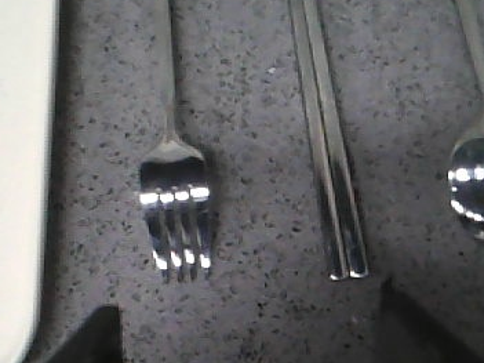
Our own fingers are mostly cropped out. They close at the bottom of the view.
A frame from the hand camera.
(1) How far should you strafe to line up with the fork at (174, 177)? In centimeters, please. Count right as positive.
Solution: -2.6
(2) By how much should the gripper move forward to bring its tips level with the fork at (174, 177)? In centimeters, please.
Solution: 12.3
